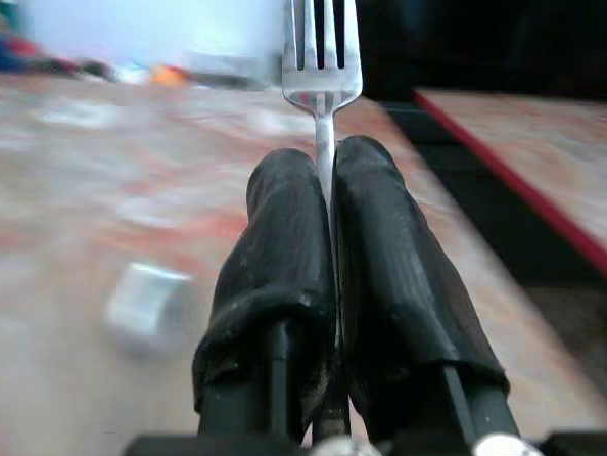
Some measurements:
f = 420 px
[request] I want the depth gap: how far behind the spot at (x=352, y=447) is the spot at (x=310, y=23)?
A) 2.2 in
B) 3.6 in
C) 1.3 in
D) 5.9 in
[reply] A
[request] Checking: how far is the spot at (x=197, y=169) from my camera right now?
A) 16.9 in
B) 9.0 in
[reply] A
[request] How far is the spot at (x=122, y=275) to the spot at (x=529, y=2)?
A) 27.4 in
B) 39.4 in
[reply] B
[request] Which is nearer to the camera, would you say: the spot at (x=529, y=2) or the spot at (x=122, y=275)?
A) the spot at (x=122, y=275)
B) the spot at (x=529, y=2)
[reply] A
[request] What's the distance from my viewpoint to the spot at (x=115, y=9)?
A) 32.7 in
B) 66.1 in
[reply] A
[request] How far is the spot at (x=175, y=270) from me, looking through this camera?
A) 10.7 in
B) 5.9 in
[reply] A
[request] In three-dimensional space, how far apart are the spot at (x=175, y=270) and the spot at (x=115, y=9)?
A) 51.9 in
B) 30.9 in
[reply] B
